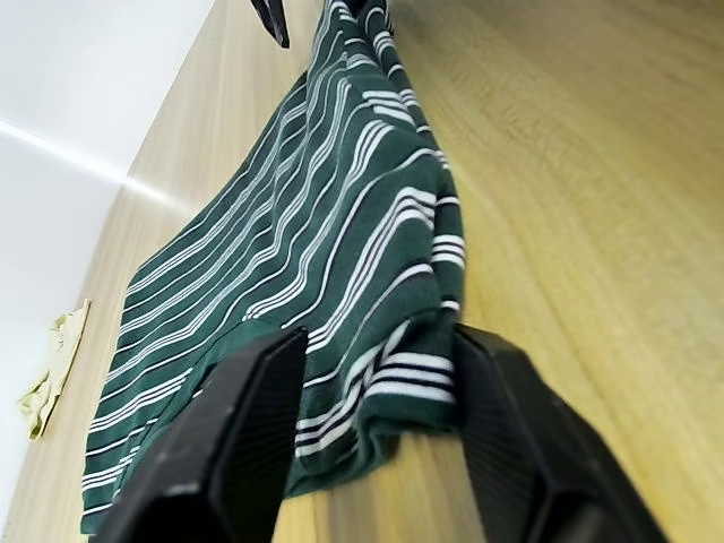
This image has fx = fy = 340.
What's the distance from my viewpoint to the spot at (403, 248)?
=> The camera is 115 mm from the spot at (403, 248).
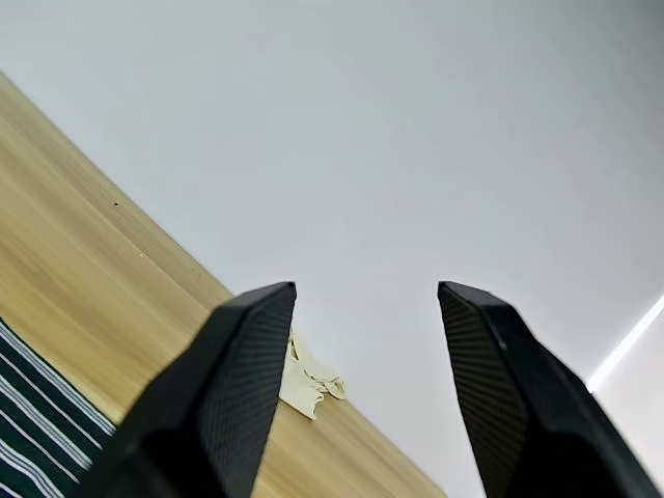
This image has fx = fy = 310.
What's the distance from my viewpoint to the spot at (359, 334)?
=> The camera is 652 mm from the spot at (359, 334).
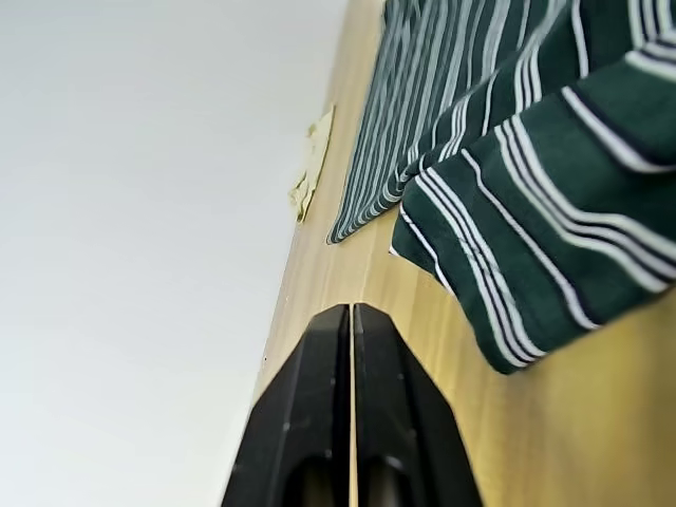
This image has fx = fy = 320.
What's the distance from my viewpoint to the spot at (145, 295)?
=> The camera is 588 mm from the spot at (145, 295).
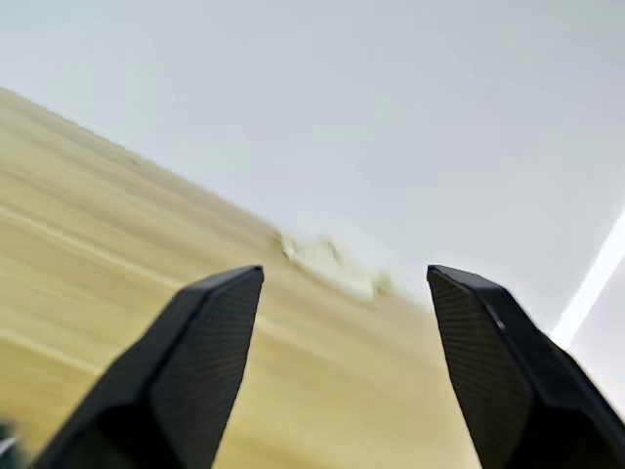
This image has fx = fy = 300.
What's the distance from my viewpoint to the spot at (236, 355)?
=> The camera is 82 mm from the spot at (236, 355).
